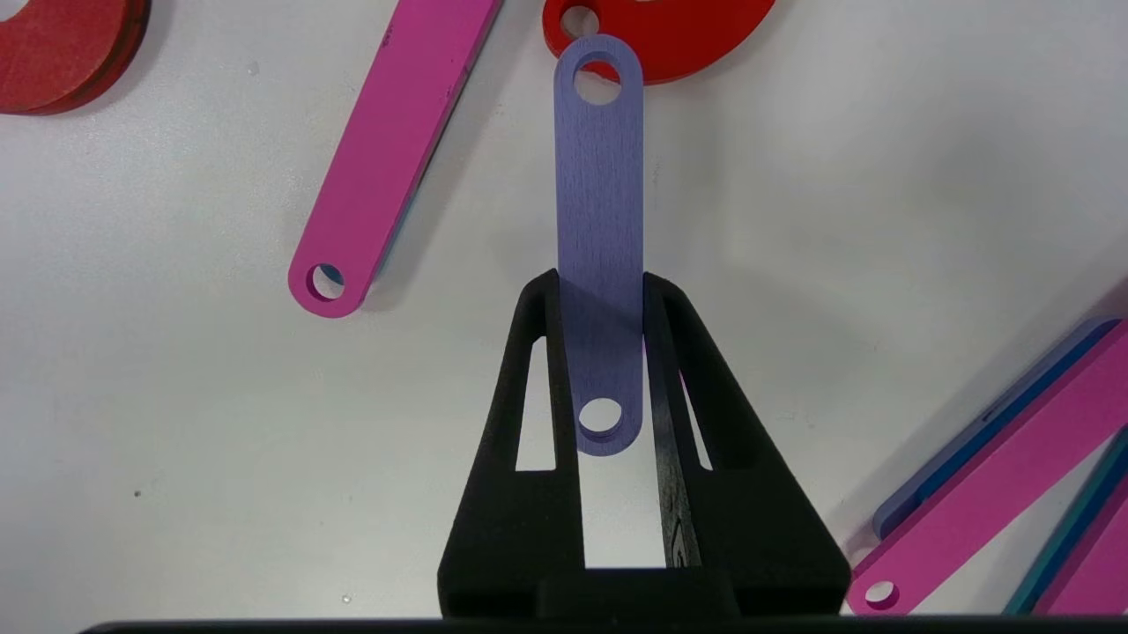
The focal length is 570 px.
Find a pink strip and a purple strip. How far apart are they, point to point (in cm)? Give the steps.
Pink strip: at (397, 151), depth: about 13.6 cm
Purple strip: at (600, 202), depth: about 11.8 cm
Difference in the image plane: about 5.0 cm
Depth difference = 13.6 - 11.8 = 1.8 cm
Distance = sqrt(difference in the image plane^2 + depth difference^2) = sqrt(5.0^2 + 1.8^2) = 5.3 cm
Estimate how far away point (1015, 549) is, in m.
0.169
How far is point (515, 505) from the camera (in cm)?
7.5
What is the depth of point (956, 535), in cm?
15.5
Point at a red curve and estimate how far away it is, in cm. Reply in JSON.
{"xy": [669, 35], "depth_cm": 13.5}
